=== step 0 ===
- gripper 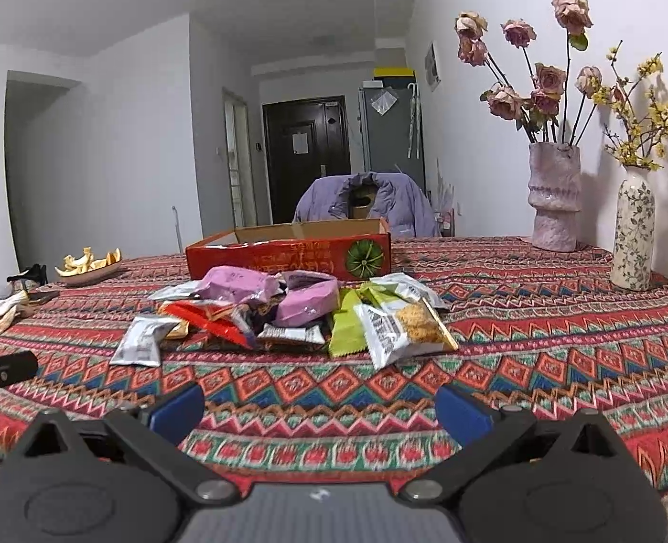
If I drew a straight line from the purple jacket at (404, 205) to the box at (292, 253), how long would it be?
97.9 cm

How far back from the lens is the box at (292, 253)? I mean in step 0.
53.0 cm

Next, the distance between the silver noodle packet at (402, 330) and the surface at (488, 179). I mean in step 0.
143.0 cm

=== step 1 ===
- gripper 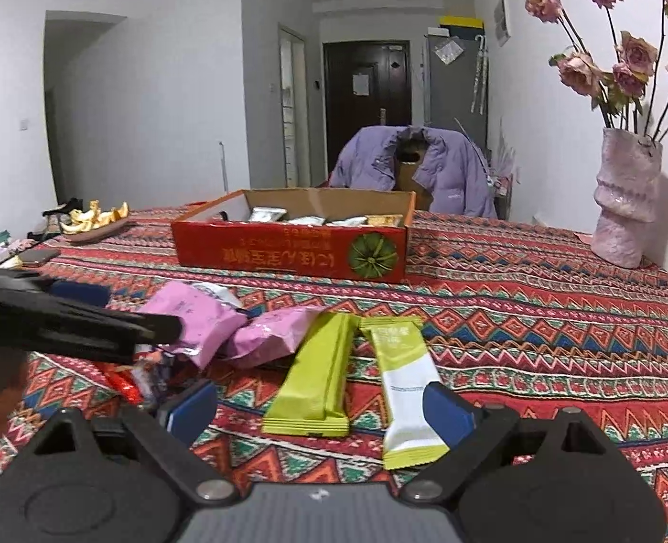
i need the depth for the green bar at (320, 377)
23.9 cm

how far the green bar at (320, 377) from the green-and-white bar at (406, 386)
6.0 cm

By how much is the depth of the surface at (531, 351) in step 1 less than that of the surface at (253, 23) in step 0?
266.9 cm

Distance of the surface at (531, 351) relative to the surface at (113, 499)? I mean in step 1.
32.8 cm

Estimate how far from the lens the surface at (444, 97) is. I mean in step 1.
267.2 cm

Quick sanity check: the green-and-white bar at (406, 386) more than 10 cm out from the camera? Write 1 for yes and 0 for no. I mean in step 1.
1

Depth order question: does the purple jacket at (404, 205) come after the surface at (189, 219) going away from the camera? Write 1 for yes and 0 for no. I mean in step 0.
0

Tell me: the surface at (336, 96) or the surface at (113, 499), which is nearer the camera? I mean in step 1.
the surface at (113, 499)

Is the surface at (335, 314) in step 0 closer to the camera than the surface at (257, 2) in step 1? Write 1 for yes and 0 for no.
1

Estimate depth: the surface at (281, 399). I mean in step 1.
22.7 cm

